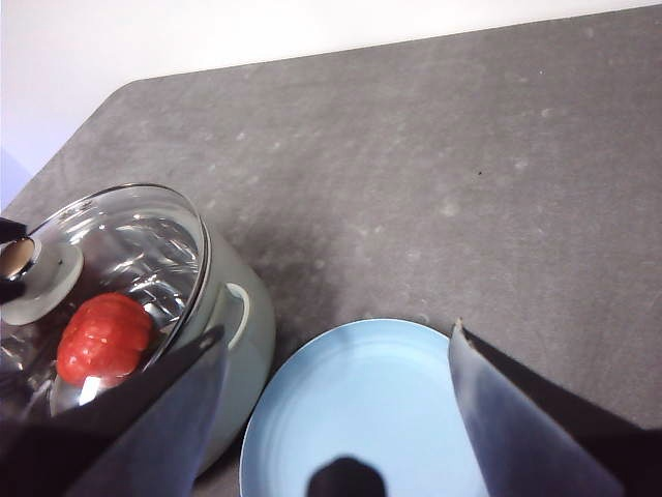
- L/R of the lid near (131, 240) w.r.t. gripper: left
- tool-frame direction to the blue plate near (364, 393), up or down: down
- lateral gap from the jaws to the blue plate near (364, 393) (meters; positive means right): +0.02
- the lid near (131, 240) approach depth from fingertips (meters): 0.31
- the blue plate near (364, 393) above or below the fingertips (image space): below
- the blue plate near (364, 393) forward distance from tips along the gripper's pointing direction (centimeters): 20
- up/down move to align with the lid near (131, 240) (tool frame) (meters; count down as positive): +0.08
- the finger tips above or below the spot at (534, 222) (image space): below
